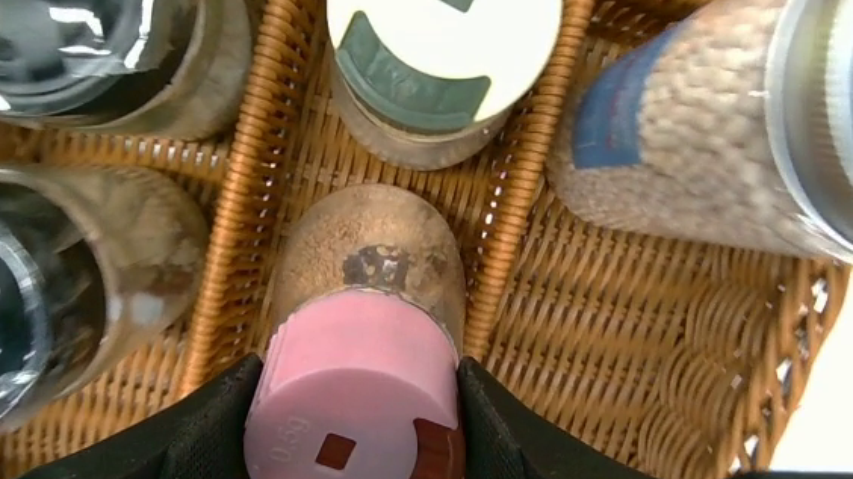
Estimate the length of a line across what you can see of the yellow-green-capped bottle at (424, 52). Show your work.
Actual size ~ 4.3 cm
Edges: (333, 52), (551, 52)
Size in the image = 551 - 333 = 218 px
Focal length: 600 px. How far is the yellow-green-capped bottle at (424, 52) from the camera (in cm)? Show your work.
Distance = focal length * actual size / size in the image = 600 * 4.3 / 218 = 11.8 cm
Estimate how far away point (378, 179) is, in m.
0.23
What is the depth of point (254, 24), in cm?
19.4
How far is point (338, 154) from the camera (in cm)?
22.5
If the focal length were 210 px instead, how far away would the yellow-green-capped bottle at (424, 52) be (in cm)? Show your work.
Distance = focal length * actual size / size in the image = 210 * 4.3 / 218 = 4.1 cm
